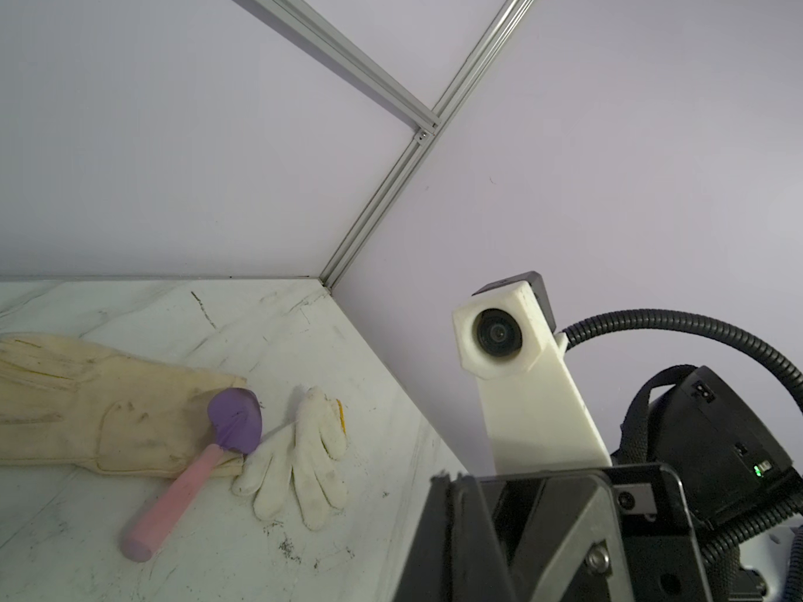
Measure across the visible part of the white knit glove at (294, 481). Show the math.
Real size: about 14.8 cm
Edge pixels: (260, 520), (343, 428)
Size in the image = sqrt((343 - 260)^2 + (520 - 428)^2) = 124 px
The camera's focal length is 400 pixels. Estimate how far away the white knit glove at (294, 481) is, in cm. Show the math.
Distance = focal length * real size / size in the image = 400 * 14.8 / 124 = 47.7 cm
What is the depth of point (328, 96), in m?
0.579
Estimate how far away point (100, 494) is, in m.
0.340
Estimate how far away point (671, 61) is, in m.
0.644
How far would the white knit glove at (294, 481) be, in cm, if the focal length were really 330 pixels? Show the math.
Distance = focal length * real size / size in the image = 330 * 14.8 / 124 = 39.4 cm
